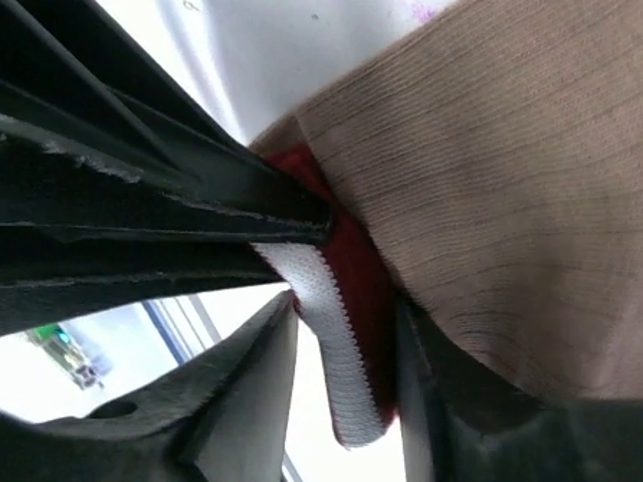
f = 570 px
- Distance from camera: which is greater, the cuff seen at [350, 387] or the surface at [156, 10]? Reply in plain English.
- As for the cuff seen at [350, 387] and the surface at [156, 10], the farther away is the surface at [156, 10].
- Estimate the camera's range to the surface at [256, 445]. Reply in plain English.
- The surface at [256, 445] sits 10.9 centimeters from the camera.
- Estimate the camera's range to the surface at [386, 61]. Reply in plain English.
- The distance from the camera to the surface at [386, 61] is 10.7 centimeters.
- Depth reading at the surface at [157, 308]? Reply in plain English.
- In camera coordinates, the surface at [157, 308] has a depth of 34.2 centimeters.
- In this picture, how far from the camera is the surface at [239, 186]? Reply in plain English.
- The surface at [239, 186] appears at a camera distance of 11.7 centimeters.
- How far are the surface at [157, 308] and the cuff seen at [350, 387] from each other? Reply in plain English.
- The actual distance between the surface at [157, 308] and the cuff seen at [350, 387] is close to 23.0 centimeters.
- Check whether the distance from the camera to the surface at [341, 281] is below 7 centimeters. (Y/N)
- N
